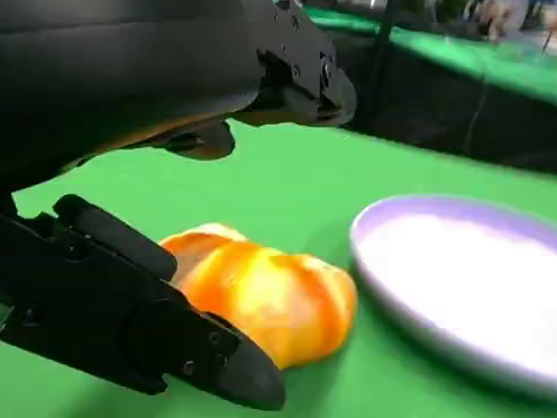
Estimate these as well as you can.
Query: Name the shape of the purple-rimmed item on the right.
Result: Round
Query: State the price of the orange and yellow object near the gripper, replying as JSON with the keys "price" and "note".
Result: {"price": null, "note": "The price can't be told from the photo."}
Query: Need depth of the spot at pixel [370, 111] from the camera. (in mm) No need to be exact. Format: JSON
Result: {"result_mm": 1040}
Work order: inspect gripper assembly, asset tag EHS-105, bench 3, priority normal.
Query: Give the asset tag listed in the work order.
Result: EHS-105
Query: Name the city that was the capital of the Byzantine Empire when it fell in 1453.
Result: Constantinople
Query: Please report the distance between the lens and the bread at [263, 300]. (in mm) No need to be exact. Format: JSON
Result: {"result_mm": 178}
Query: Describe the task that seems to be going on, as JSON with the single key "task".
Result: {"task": "picking up the bread-like item, perhaps to put it on the plate"}
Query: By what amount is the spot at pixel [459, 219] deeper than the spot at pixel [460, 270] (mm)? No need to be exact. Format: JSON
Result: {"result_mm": 51}
